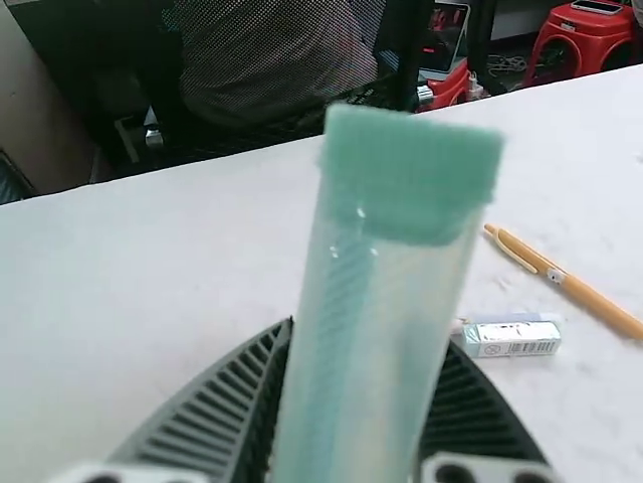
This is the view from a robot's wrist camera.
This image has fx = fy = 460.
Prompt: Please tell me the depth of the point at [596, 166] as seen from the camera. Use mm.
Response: Around 394 mm.

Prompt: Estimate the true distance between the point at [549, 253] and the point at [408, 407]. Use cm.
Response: Around 26.4 cm.

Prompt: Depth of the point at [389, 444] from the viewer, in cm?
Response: Around 11.6 cm.

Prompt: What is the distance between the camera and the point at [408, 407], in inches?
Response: Around 4.5 in.

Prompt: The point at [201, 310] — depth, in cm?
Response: Around 31.4 cm.

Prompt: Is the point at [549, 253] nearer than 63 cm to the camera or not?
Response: Yes.

